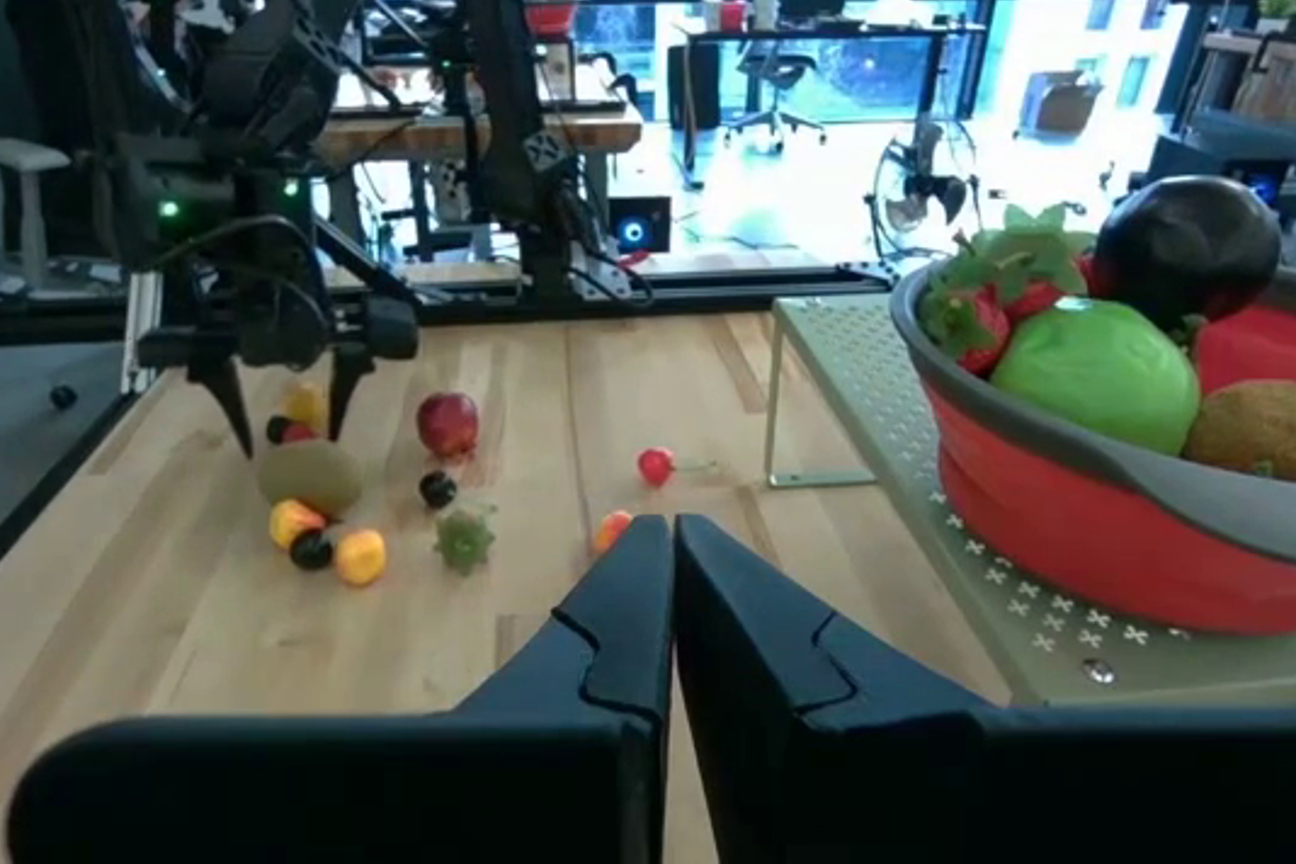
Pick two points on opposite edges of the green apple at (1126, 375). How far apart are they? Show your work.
Physical size ≈ 6.1 cm
Opposite edges: (1016, 330), (1197, 405)
Apparent size = √((1197 - 1016)² + (405 - 330)²) = 196 px
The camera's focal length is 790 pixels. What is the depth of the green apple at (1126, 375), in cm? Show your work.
Depth = focal length × physical size / apparent size = 790 × 6.1 / 196 = 24.6 cm
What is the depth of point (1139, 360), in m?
0.253
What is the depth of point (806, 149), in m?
3.812
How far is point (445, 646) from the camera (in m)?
0.433
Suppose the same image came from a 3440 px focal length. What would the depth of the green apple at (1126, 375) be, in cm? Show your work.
Depth = focal length × physical size / apparent size = 3440 × 6.1 / 196 = 107.1 cm
